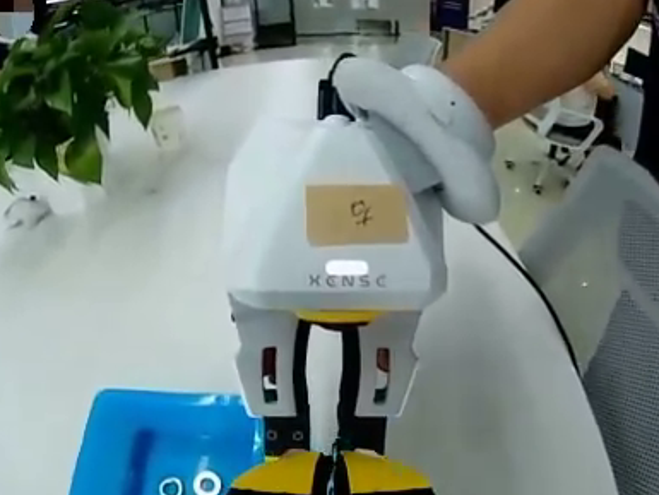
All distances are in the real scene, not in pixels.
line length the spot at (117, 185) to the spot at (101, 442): 50.2 cm.
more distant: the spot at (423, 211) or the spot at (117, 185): The spot at (117, 185).
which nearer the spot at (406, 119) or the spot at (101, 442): The spot at (406, 119).
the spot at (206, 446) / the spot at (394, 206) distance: 21.4 cm.
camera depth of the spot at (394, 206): 9.5 cm.
